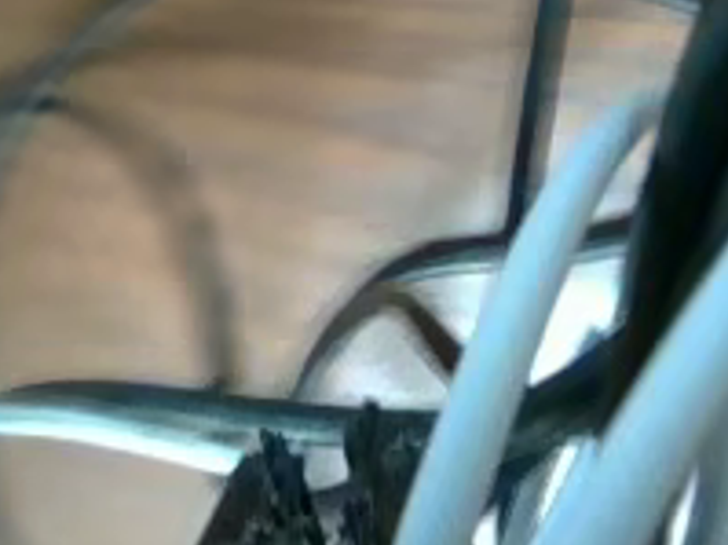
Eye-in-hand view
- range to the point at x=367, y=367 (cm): 26.7
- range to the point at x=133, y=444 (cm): 30.5
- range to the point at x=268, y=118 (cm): 25.8
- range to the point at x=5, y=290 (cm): 30.9
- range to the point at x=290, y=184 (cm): 26.1
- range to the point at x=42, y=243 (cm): 29.8
